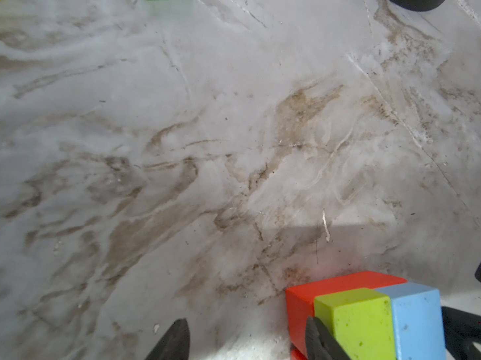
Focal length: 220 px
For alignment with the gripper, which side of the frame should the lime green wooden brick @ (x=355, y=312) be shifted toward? left
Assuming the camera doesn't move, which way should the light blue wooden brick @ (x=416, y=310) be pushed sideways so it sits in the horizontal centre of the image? left
